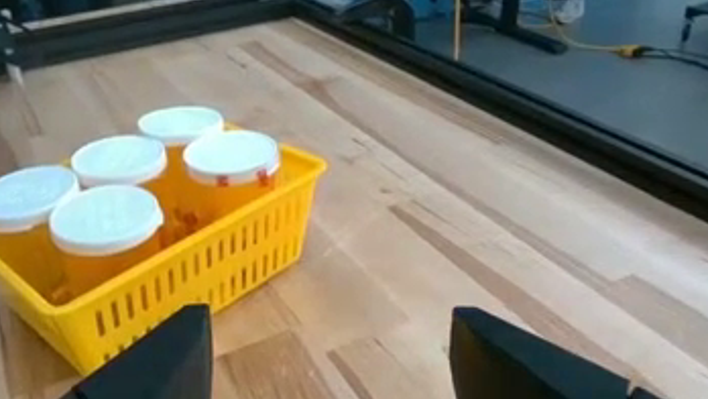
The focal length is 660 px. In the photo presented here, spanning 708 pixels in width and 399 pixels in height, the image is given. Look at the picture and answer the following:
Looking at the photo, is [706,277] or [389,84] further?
[389,84]

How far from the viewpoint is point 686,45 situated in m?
3.19

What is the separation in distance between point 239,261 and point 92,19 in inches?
20.00

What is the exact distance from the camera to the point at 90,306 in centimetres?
23.5

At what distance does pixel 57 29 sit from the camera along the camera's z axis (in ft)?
2.18

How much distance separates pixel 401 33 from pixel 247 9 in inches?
7.13

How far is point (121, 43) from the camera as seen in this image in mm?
672

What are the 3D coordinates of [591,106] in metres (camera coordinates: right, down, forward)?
(0.890, -0.351, 2.646)

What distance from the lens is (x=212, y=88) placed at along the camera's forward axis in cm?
57.2

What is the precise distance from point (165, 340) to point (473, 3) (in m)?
3.66

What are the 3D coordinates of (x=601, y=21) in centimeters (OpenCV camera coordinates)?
(123.2, -89.8, 352.6)

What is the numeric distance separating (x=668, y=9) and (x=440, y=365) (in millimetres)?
3875

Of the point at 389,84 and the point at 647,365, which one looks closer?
the point at 647,365

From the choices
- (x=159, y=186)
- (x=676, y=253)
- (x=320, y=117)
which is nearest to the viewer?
(x=159, y=186)

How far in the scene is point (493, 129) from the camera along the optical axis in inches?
19.35

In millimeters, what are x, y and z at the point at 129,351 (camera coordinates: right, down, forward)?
(-30, 20, 85)

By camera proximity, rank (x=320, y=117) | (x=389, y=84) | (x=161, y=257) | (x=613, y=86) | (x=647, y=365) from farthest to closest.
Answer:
(x=613, y=86)
(x=389, y=84)
(x=320, y=117)
(x=647, y=365)
(x=161, y=257)

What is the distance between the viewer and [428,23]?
11.473 feet

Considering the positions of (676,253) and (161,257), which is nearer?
(161,257)

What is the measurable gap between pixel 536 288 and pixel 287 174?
136 mm

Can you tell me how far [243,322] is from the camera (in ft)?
1.01

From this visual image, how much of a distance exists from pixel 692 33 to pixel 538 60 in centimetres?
82.7

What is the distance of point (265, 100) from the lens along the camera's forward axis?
0.54m
